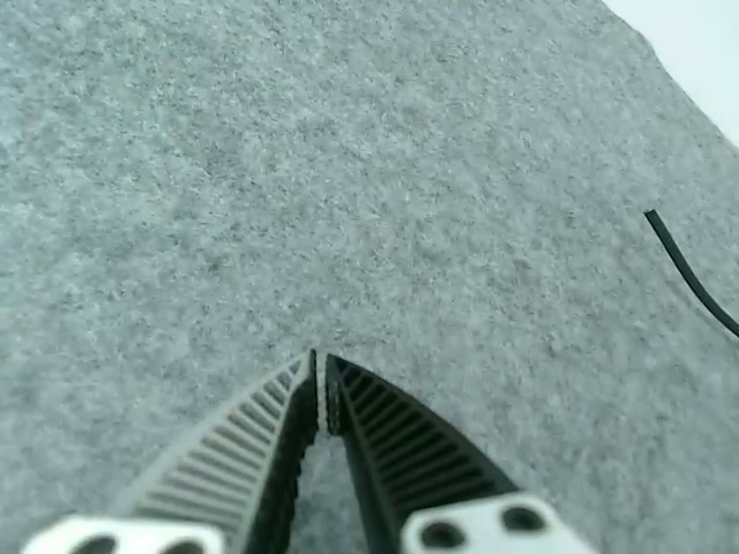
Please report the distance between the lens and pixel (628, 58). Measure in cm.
22.7 centimetres.
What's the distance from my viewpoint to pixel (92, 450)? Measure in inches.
5.3 inches.
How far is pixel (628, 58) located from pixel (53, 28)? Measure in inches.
8.6 inches.
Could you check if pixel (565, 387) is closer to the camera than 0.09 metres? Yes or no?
No.
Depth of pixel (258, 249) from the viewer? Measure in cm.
14.9 centimetres.
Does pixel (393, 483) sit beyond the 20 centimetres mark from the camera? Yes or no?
No.
